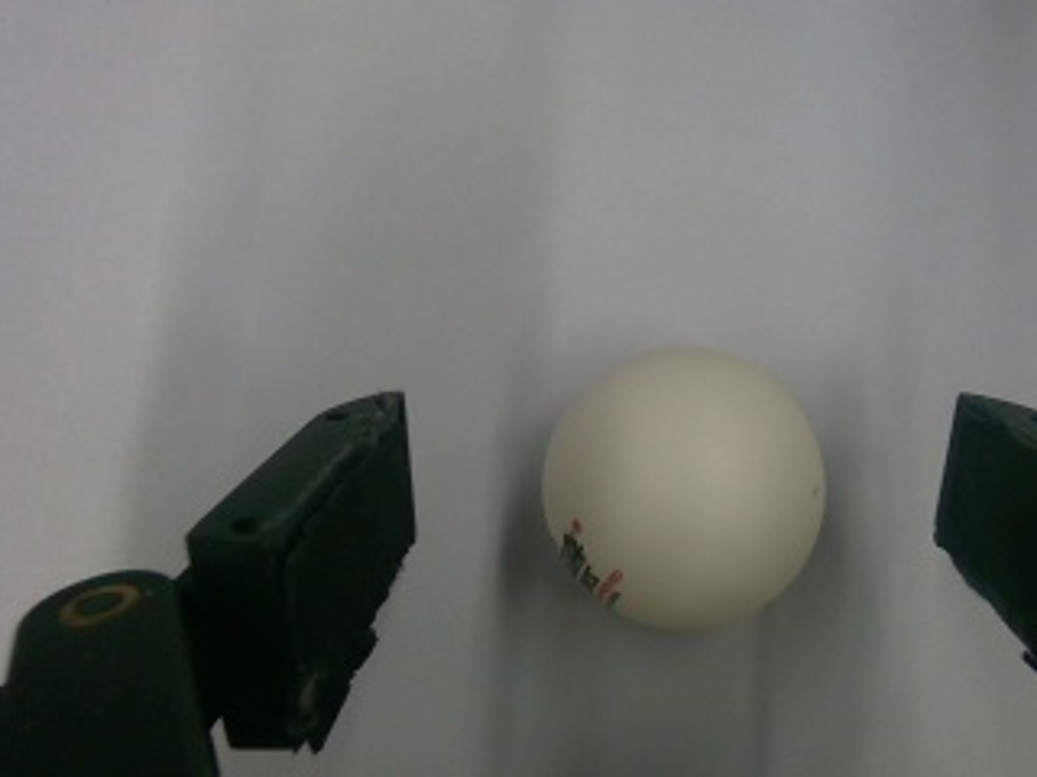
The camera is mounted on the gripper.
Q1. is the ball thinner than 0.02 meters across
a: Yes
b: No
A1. b

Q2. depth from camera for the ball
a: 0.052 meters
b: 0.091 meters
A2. b

